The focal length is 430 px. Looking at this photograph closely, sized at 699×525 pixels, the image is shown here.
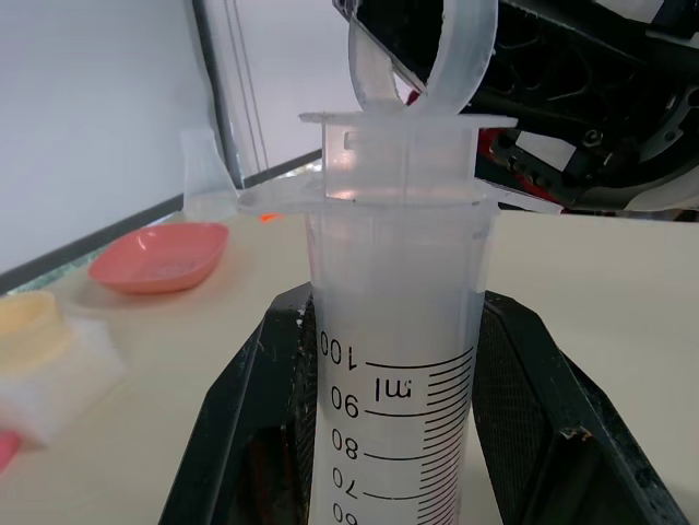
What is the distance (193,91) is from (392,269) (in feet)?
3.142

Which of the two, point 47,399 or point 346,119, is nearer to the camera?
point 346,119

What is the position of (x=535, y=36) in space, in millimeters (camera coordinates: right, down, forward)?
(37, -45, 84)

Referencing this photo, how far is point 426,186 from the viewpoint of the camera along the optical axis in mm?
74

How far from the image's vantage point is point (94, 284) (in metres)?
0.506

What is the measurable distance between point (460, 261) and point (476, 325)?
0.015 metres

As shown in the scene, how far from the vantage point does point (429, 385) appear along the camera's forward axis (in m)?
0.077

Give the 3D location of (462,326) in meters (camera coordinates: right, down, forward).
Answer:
(0.020, 0.011, 0.077)

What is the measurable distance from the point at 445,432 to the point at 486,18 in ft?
0.238

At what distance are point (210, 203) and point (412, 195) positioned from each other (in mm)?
630

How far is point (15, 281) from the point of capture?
2.035 ft

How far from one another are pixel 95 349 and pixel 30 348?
4.3cm

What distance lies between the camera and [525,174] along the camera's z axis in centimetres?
10.3

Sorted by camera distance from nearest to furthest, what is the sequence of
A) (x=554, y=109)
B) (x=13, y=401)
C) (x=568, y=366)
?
1. (x=568, y=366)
2. (x=554, y=109)
3. (x=13, y=401)

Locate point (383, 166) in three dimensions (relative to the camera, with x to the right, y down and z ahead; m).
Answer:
(0.006, -0.017, 0.074)

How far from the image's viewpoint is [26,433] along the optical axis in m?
0.290

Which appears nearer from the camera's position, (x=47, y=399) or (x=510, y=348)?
(x=510, y=348)

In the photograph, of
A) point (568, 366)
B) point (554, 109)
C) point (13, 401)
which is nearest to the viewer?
point (568, 366)

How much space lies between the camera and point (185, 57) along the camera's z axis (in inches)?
34.31

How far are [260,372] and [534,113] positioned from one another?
3.02 inches

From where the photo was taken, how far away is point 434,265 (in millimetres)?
73

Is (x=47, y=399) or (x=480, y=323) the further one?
(x=47, y=399)

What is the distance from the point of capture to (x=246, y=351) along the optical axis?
0.073 meters
